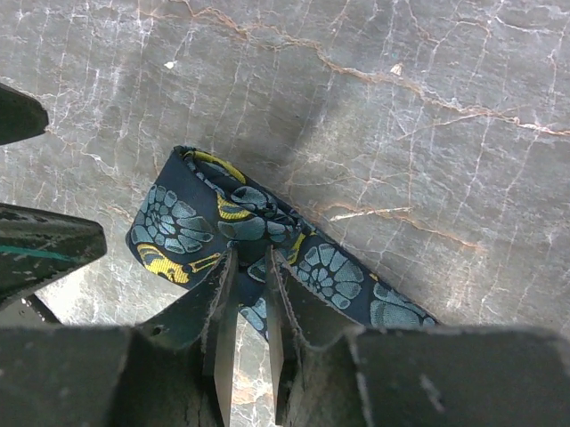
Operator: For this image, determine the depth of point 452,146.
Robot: Around 15.3 cm
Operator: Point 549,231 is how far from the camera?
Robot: Around 14.7 cm
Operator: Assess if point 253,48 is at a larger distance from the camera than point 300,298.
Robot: Yes
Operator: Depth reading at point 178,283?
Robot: Around 14.9 cm
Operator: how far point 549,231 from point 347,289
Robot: Around 7.6 cm
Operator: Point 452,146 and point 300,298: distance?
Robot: Around 9.6 cm
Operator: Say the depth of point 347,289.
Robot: Around 15.9 cm
